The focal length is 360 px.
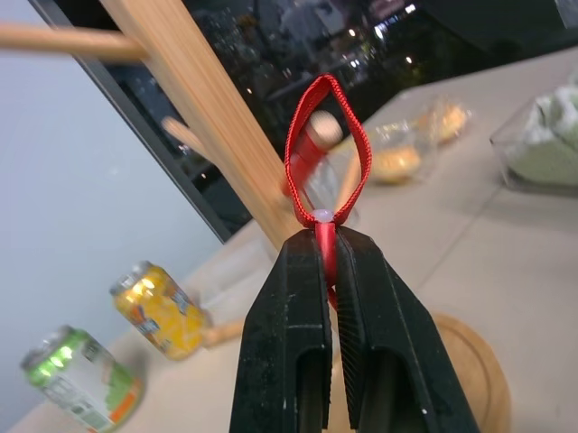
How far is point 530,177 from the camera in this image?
1.089ft

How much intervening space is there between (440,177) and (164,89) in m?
0.388

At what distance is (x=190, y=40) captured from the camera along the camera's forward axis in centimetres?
13.7

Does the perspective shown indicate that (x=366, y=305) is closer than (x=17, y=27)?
Yes

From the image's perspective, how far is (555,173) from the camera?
0.307m

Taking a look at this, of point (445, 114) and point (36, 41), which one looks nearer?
point (36, 41)

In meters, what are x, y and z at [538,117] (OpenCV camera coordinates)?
(0.220, -0.088, 0.310)

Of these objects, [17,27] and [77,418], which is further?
[77,418]

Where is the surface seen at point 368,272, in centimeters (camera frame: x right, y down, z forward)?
(1.6, 1.1, 7.4)

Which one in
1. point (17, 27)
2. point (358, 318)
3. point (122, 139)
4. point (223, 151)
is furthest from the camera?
point (122, 139)

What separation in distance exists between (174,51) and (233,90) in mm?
27

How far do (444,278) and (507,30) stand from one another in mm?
926

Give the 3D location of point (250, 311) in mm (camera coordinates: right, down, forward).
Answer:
(-7, 18, 69)

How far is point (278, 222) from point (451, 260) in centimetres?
22.4

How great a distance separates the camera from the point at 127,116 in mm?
763

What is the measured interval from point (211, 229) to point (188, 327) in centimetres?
47.3

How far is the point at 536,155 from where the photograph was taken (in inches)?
12.14

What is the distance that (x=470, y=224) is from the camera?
0.347 m

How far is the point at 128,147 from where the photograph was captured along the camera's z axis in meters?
0.761

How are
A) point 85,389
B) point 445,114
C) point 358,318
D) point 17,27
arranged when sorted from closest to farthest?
point 358,318
point 17,27
point 85,389
point 445,114

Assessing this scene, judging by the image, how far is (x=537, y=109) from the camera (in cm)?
31.6

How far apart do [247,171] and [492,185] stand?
0.325 meters

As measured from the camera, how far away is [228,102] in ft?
0.486
